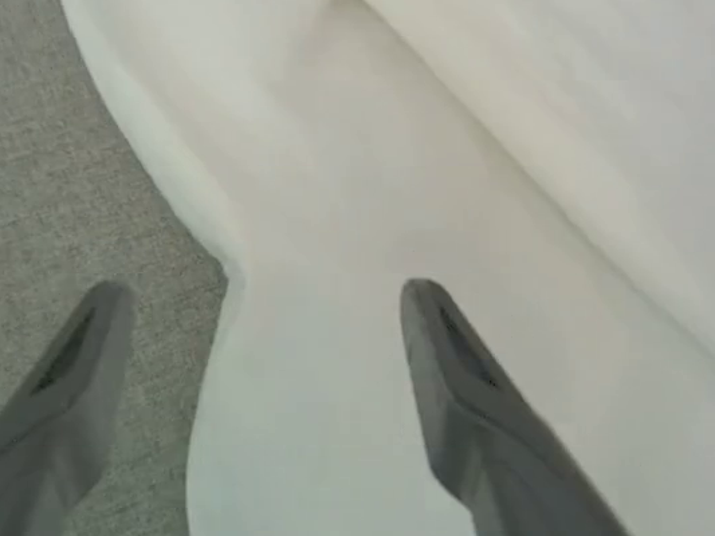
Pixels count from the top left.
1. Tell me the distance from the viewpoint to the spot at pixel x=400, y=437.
approximately 153 mm
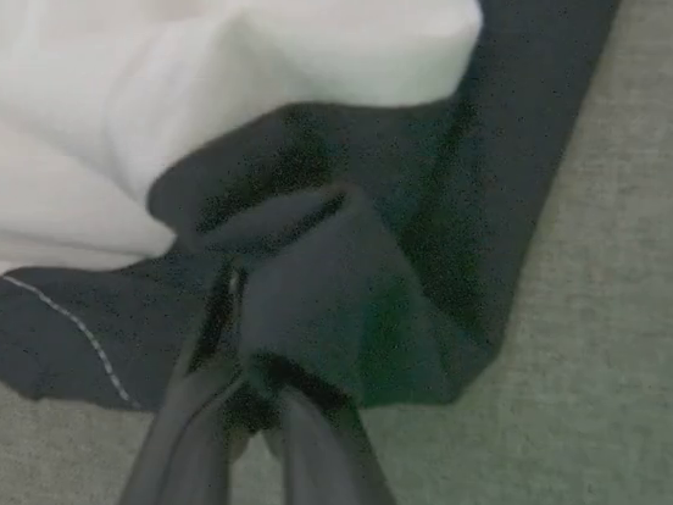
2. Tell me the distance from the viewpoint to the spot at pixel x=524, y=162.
approximately 112 mm
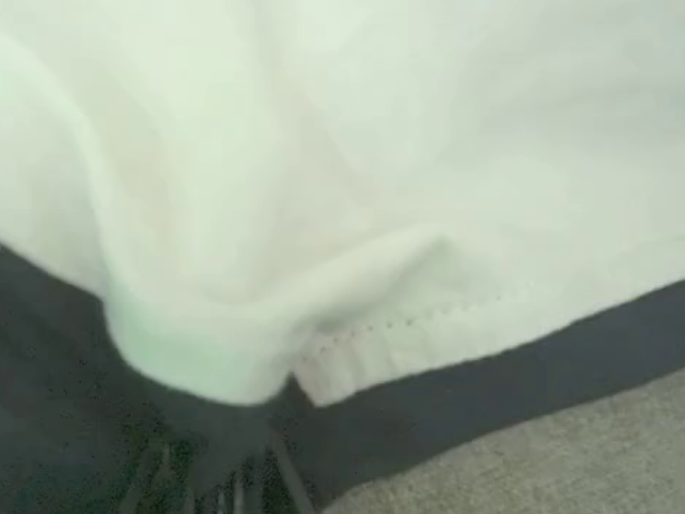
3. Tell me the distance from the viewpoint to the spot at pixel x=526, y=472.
approximately 112 mm
